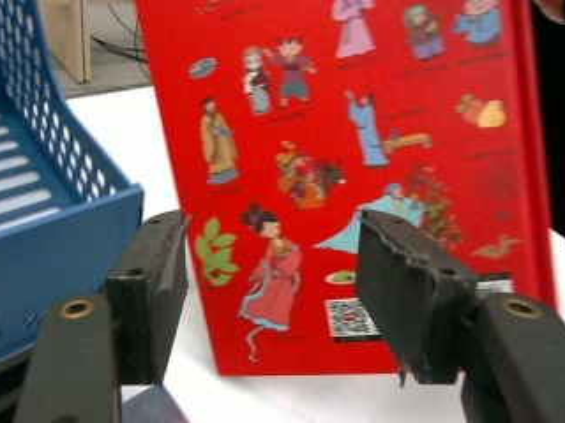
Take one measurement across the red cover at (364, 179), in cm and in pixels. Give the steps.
Physical size ≈ 17.6 cm
Opposite edges: (179, 191), (542, 169)
Size in the image = √((542 − 179)² + (191 − 169)²) = 364 px
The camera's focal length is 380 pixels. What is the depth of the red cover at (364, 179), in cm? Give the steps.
Depth = focal length × physical size / size in the image = 380 × 17.6 / 364 = 18.4 cm
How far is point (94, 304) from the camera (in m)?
0.066
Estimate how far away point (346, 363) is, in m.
0.211
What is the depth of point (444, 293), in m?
0.070
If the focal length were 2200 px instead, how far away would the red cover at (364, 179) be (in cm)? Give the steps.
Depth = focal length × physical size / size in the image = 2200 × 17.6 / 364 = 106.4 cm
